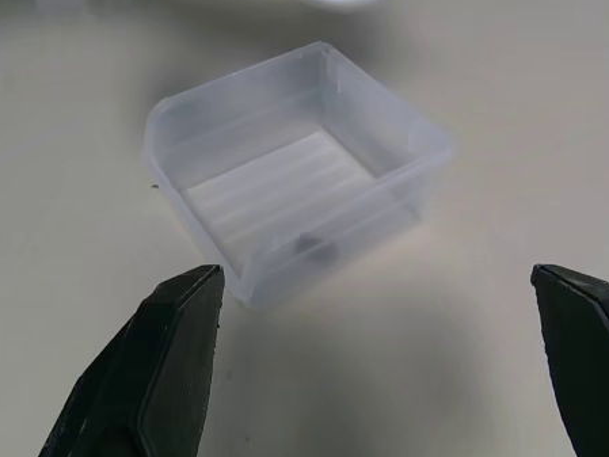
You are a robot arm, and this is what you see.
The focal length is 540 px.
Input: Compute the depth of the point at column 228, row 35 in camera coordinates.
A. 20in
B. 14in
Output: B
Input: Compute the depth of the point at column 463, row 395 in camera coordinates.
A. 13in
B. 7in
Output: B
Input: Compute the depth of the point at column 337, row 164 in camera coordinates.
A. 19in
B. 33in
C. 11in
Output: C
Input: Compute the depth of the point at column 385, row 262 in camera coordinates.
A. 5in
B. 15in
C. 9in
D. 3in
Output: C
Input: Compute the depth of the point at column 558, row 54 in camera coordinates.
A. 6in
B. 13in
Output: B
